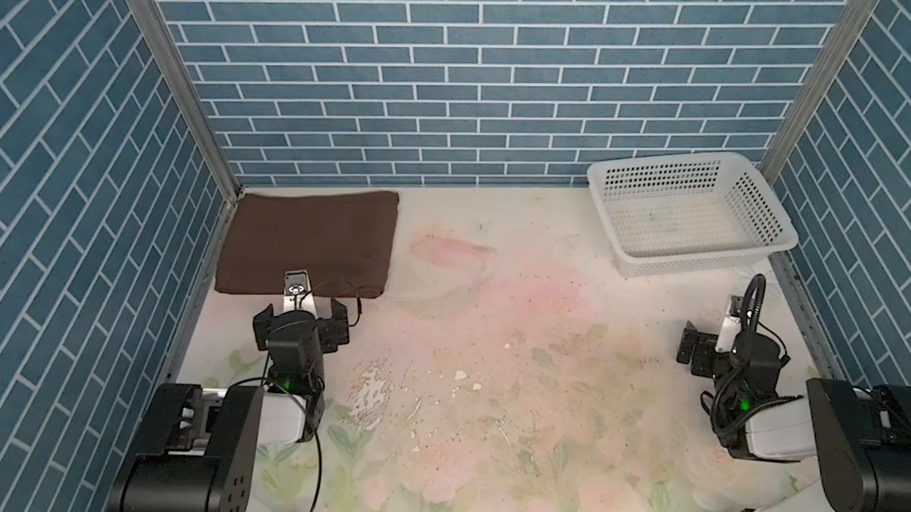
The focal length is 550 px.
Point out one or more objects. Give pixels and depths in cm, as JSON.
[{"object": "white plastic laundry basket", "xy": [658, 214], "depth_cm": 118.8}, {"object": "brown trousers", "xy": [345, 243], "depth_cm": 111.9}]
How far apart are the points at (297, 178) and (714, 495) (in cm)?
102.4
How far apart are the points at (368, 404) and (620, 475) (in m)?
0.41
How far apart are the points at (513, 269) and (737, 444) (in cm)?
50.9
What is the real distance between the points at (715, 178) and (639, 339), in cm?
41.9
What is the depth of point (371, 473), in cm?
84.8
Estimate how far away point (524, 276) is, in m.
1.09
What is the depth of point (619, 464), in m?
0.86
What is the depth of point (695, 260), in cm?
102.4
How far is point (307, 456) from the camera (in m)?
0.87
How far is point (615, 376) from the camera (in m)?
0.95
